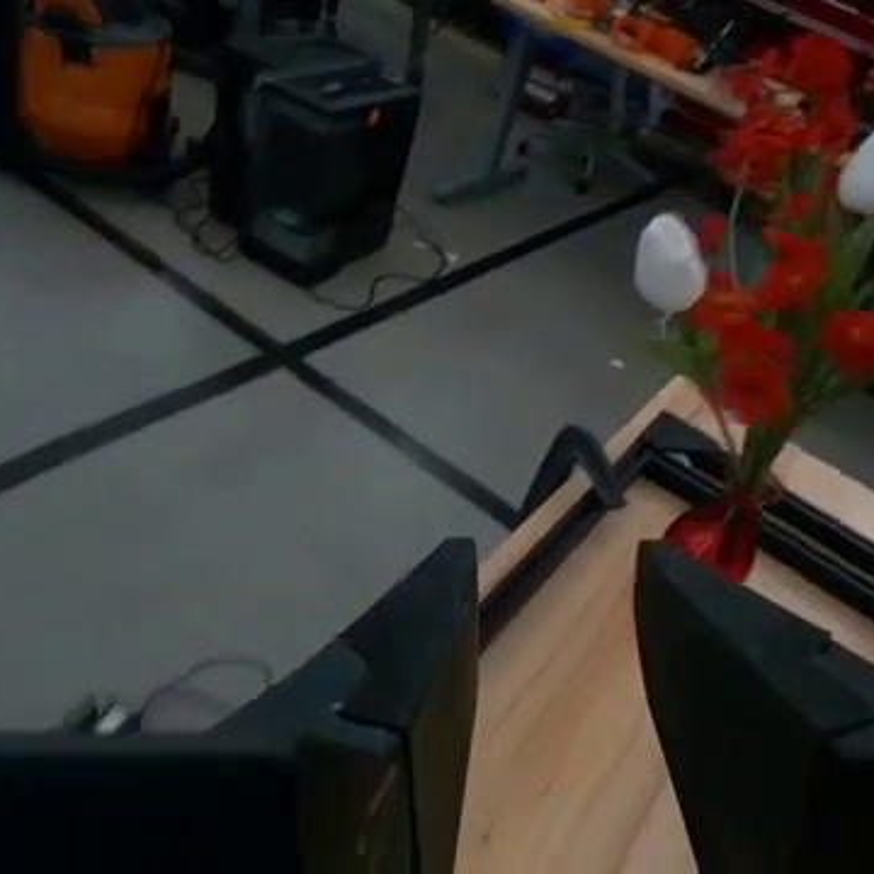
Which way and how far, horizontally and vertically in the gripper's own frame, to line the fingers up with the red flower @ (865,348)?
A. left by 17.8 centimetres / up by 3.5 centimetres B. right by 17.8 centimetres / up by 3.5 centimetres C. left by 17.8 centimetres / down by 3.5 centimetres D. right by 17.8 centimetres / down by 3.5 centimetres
D
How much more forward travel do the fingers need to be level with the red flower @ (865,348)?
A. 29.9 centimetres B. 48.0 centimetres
A
